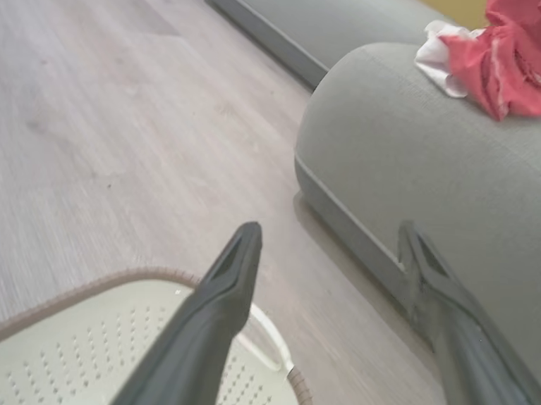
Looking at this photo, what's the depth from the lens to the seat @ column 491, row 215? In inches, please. 15.4 inches
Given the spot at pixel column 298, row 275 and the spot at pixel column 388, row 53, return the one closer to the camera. the spot at pixel column 388, row 53
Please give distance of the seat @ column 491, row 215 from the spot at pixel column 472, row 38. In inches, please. 9.6 inches
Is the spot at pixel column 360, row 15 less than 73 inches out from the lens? yes
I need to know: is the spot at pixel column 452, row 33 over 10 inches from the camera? yes
